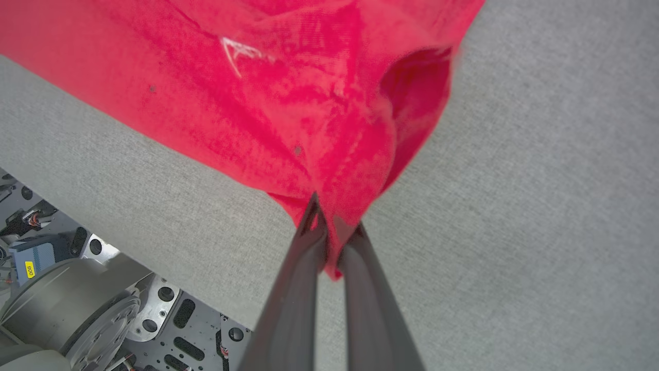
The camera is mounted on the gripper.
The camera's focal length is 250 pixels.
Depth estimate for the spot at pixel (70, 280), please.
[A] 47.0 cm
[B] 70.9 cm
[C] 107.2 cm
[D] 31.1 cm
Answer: [D]
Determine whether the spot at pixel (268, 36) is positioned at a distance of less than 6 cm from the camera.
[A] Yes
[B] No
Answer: [B]
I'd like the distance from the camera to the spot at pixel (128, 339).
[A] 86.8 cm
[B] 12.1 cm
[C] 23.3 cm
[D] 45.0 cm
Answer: [D]
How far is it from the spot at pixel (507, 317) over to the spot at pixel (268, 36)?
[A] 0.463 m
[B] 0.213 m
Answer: [B]
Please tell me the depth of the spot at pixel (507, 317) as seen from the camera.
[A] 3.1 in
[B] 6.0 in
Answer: [B]
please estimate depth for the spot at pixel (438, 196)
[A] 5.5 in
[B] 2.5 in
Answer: [A]
